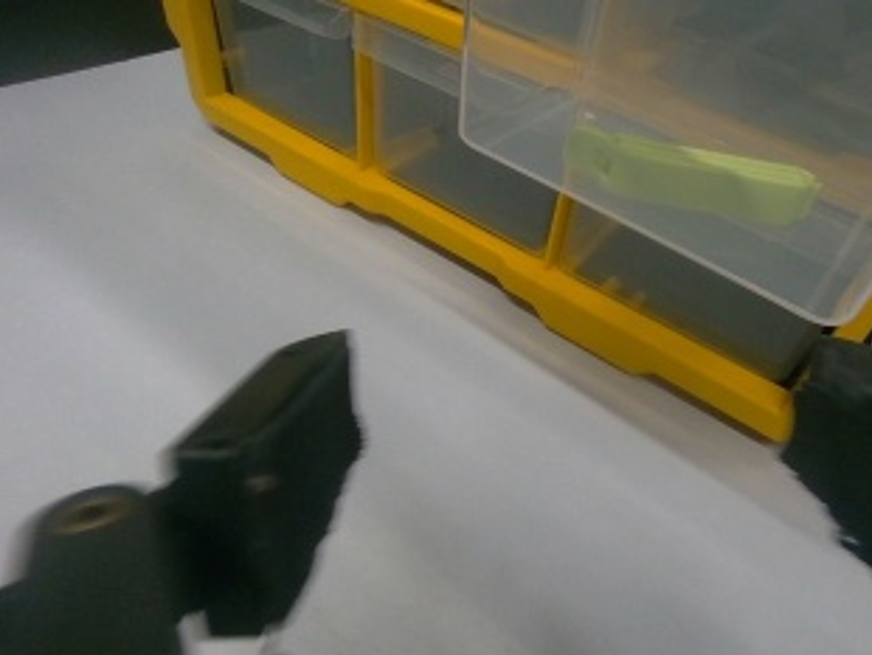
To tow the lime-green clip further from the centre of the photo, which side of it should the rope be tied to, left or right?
right
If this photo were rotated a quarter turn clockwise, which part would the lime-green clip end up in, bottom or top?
bottom
